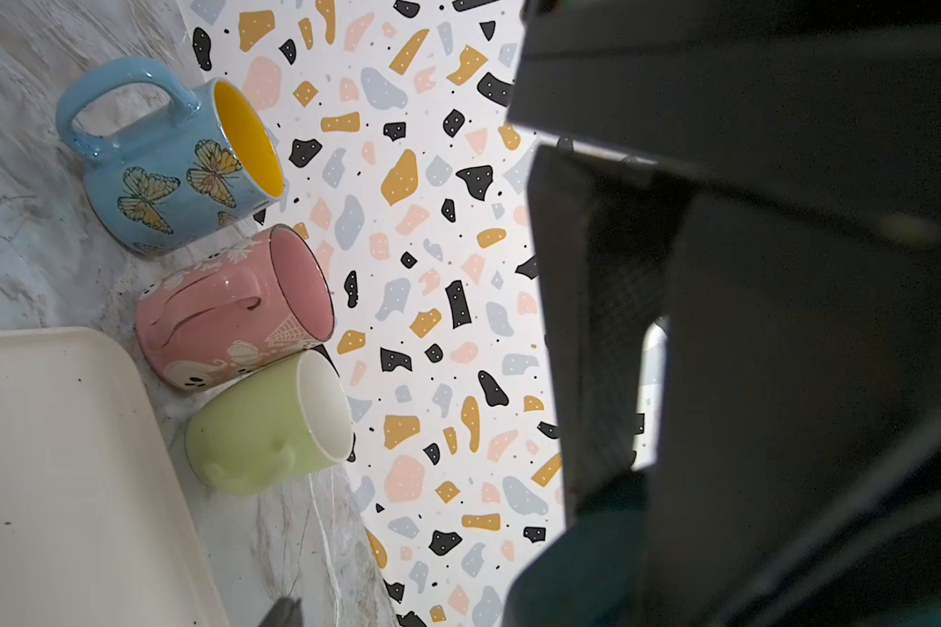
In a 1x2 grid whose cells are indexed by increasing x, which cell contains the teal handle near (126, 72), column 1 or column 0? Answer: Column 0.
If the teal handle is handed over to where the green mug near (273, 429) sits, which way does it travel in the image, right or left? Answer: Right.
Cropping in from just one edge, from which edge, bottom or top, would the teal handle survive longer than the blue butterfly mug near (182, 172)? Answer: Bottom.
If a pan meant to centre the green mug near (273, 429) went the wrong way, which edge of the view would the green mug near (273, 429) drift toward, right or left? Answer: Left.
